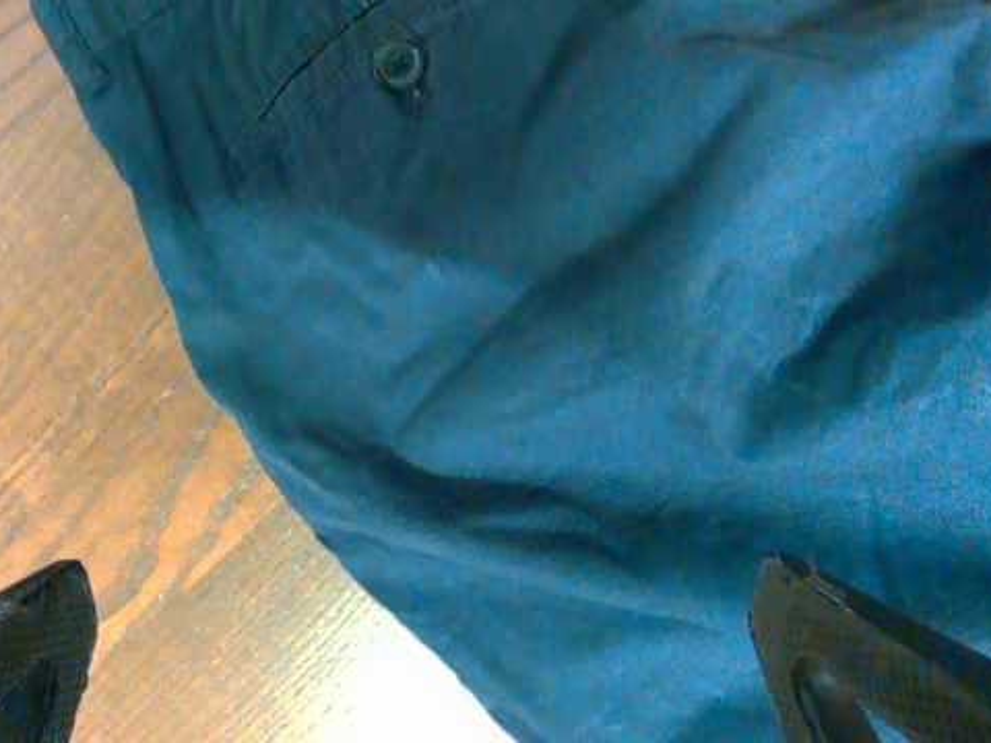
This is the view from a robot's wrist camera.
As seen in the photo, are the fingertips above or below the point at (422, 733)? In the photo, the fingertips are above the point at (422, 733).
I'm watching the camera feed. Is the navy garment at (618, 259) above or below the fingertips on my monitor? In the frame, the navy garment at (618, 259) is above the fingertips.
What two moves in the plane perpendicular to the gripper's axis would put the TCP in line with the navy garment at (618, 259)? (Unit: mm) To center the navy garment at (618, 259) on the tool axis, the gripper moves 54 mm right and 23 mm up.
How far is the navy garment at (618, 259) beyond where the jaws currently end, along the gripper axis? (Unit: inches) The forward offset of the navy garment at (618, 259) from the gripper's fingertips along the gripper's axis is 4.2 in.
